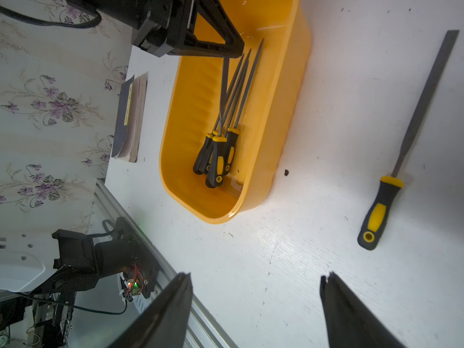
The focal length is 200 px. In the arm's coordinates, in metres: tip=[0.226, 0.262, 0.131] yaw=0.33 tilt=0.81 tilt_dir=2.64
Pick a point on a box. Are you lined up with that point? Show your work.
Box: at (277, 105)
Going straight down, the gripper lands at: (325, 238)
Gap right in the picture ≈ -0.024 m
Gap up in the picture ≈ 0.117 m
Picture right, in the arm's axes = (cos(yaw), sin(yaw)) = (cos(0.33), sin(0.33)) = (0.946, 0.324)
Picture up, in the arm's axes = (-sin(yaw), cos(yaw)) = (-0.324, 0.946)
Move = gap right × picture right + gap up × picture up = -0.024 × (0.946, 0.324) + 0.117 × (-0.324, 0.946) = (-0.061, 0.103) m
Target = tip + move = (0.226, 0.262) + (-0.061, 0.103) = (0.165, 0.365) m
Distance to move = √((-0.061)² + 0.103²) = 0.120 m
Lined up (within 0.02 m)? 0.120 ≥ 0.02, so no
